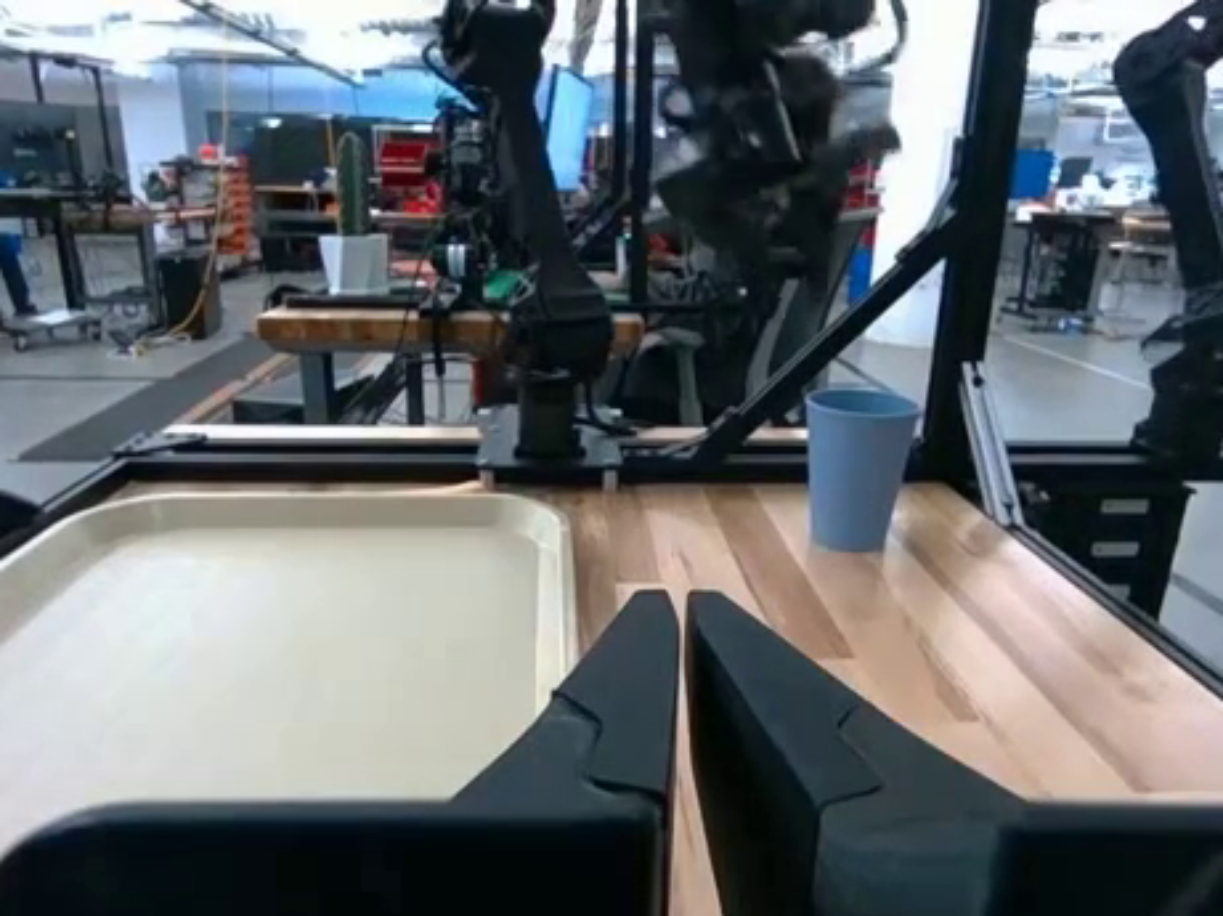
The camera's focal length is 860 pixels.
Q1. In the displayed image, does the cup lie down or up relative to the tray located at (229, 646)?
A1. up

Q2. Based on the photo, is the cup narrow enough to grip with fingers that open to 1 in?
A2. No.

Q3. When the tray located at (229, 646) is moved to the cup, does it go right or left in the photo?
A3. right

